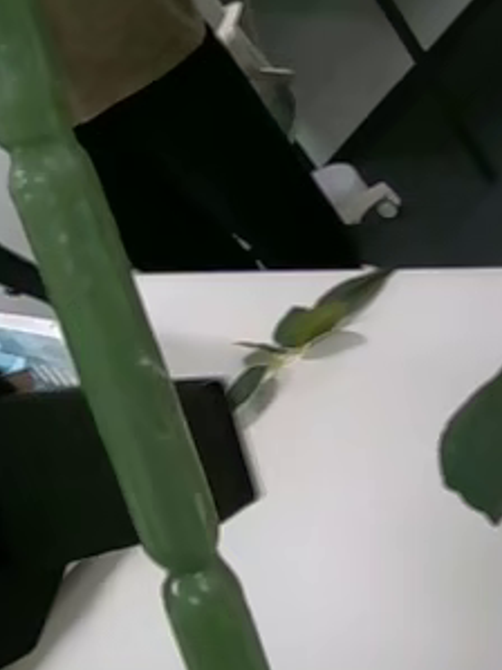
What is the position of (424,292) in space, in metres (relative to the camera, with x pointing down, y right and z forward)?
(-0.029, 0.119, 0.598)

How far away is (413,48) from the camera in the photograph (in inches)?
81.43

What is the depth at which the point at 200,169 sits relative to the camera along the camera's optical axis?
1.33 m

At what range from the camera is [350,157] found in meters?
2.80

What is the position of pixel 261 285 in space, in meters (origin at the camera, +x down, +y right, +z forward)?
(-0.042, 0.010, 0.769)

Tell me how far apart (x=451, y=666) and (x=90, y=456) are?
0.920 ft

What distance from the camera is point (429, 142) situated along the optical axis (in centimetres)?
252.6

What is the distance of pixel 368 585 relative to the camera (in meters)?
0.44

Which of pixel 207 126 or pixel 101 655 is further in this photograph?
pixel 207 126

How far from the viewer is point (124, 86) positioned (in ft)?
4.06

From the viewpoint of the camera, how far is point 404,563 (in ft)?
1.41

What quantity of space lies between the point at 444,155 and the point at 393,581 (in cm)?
212.5

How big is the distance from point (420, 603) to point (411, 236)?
1864 millimetres

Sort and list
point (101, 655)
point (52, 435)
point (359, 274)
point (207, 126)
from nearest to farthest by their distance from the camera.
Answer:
1. point (52, 435)
2. point (101, 655)
3. point (359, 274)
4. point (207, 126)

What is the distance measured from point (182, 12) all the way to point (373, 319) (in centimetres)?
76.2

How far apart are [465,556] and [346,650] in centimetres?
7.3

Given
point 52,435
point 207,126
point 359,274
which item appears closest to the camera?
point 52,435

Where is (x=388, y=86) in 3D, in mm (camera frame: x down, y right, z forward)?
(-829, 463, 2946)

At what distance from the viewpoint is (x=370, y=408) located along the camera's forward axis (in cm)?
54.2

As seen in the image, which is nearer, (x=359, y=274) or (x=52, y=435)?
(x=52, y=435)

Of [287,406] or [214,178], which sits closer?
[287,406]

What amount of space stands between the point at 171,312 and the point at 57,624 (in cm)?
34.2

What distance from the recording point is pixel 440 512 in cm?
44.1
